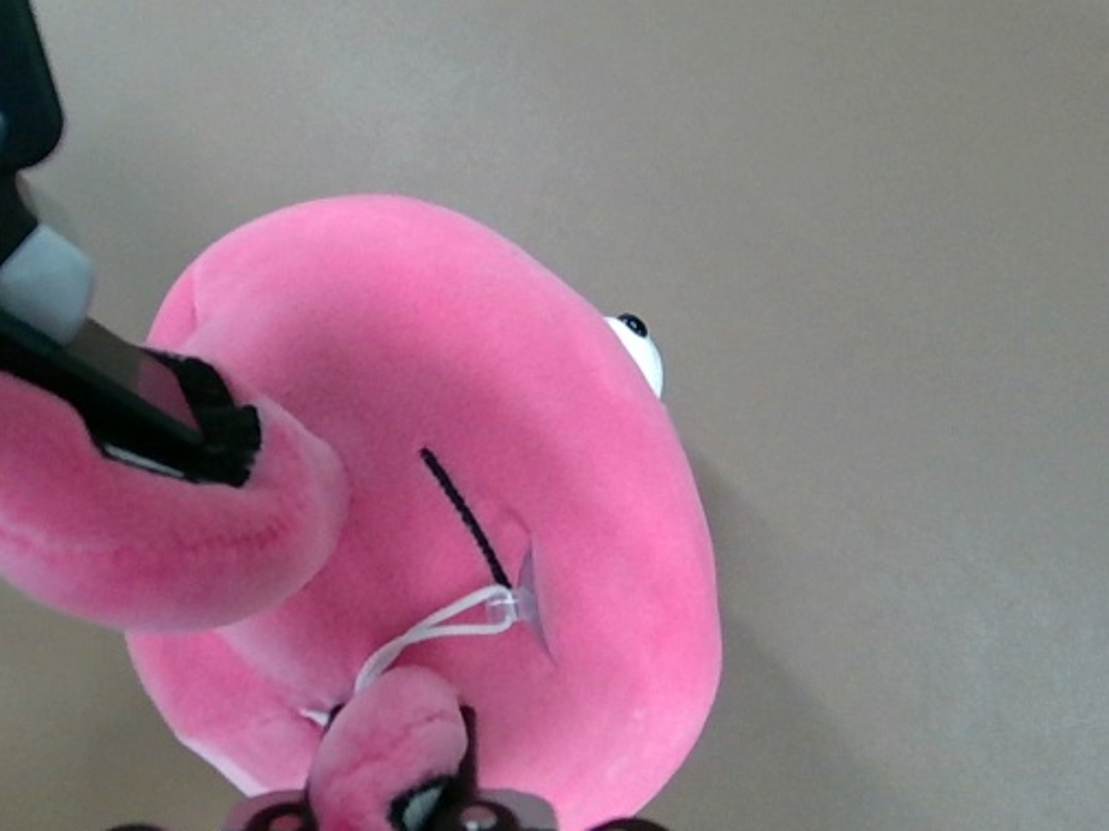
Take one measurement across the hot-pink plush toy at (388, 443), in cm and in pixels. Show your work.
Real span ≈ 12.1 cm
Opposite edges: (136, 668), (565, 287)
Apparent span = sqrt((565 - 136)^2 + (668 - 287)^2) = 574 px
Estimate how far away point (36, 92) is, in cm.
10.6
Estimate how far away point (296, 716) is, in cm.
16.7
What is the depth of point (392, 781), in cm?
12.1
